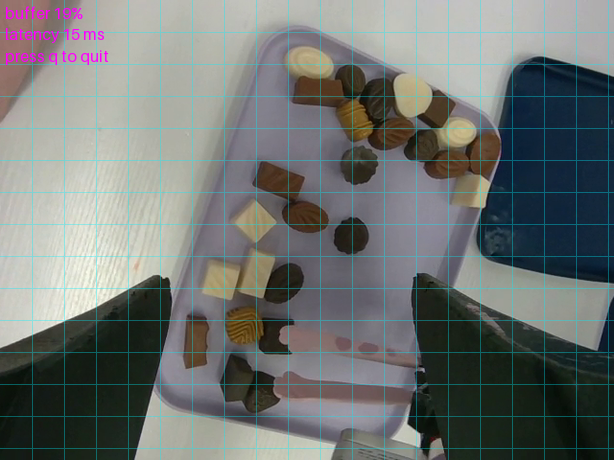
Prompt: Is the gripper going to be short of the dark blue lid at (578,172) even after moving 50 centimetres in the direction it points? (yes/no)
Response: no

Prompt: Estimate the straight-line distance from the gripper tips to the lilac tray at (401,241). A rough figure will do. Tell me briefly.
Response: 22 centimetres in a straight line.

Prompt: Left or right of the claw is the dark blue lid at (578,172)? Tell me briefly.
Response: I'd say right.

